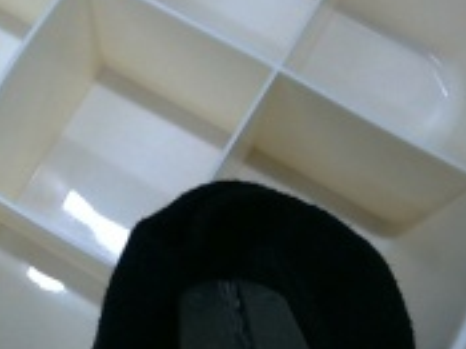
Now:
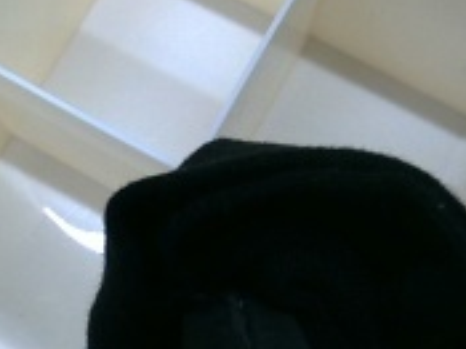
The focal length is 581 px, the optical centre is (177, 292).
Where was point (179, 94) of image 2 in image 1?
[144, 192]
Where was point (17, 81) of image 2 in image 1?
[14, 206]
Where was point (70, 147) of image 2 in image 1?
[53, 244]
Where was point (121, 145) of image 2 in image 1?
[95, 256]
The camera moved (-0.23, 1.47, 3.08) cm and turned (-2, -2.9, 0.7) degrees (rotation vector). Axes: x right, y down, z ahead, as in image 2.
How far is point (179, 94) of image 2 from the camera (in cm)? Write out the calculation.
Match in image 1: (144, 192)
Lens distortion: small
With the camera's turn undone = (144, 192) rotated by (2, 2.9, -0.7) degrees = (172, 171)
Shift in y = 171 − 94 = 77 px
Pixels from centre = 171 − 292 = -121 px
Depth = (focal length × move down − pixels from centre × move ahead) ÷ shift = (581 × 1.47 − (-121) × 3.08) ÷ 77 = (854.07 − (-372.68)) ÷ 77 = 1226.75 ÷ 77 = 15.9 cm
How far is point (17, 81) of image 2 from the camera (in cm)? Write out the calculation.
Match in image 1: (14, 206)
Lens distortion: small
With the camera's turn undone = (14, 206) rotated by (2, 2.9, -0.7) degrees = (43, 188)
Shift in y = 188 − 81 = 107 px
Pixels from centre = 188 − 292 = -104 px
Depth = (focal length × move down − pixels from centre × move ahead) ÷ shift = (581 × 1.47 − (-104) × 3.08) ÷ 107 = (854.07 − (-320.32)) ÷ 107 = 1174.39 ÷ 107 = 11.0 cm
